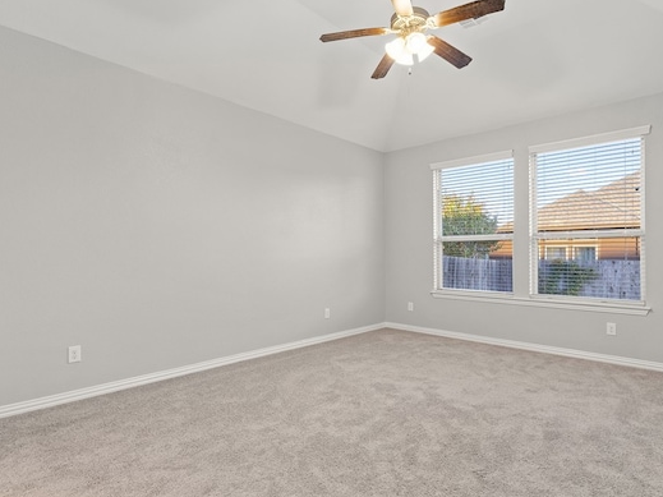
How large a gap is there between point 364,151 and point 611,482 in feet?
15.0

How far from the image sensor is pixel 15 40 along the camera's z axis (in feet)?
9.47

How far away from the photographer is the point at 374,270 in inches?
224

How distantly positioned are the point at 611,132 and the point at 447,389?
119 inches

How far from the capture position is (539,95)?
4122 mm

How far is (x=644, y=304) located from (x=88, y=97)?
5190 mm

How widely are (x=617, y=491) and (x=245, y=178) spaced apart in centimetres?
378

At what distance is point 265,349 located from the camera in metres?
4.34

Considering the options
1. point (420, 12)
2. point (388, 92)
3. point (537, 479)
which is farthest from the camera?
point (388, 92)

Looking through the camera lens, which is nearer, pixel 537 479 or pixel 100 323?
pixel 537 479

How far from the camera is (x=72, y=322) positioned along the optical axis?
310 cm

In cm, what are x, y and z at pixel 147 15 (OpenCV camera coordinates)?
(-138, -174, 310)

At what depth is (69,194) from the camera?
3.10m

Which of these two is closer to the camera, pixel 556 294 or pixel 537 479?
pixel 537 479

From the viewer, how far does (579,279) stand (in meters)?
4.19

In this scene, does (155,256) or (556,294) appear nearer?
(155,256)

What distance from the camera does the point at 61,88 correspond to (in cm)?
307

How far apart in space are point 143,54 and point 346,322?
366 centimetres

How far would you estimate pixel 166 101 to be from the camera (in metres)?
3.63

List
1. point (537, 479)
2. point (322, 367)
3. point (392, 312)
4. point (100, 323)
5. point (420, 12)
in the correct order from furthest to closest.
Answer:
point (392, 312)
point (322, 367)
point (100, 323)
point (420, 12)
point (537, 479)

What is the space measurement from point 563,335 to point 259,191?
3613 mm

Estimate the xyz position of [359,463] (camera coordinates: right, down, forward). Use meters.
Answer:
(0.15, 1.13, 2.08)

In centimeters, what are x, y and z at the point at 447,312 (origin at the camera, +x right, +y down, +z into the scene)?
(153, 84, 516)
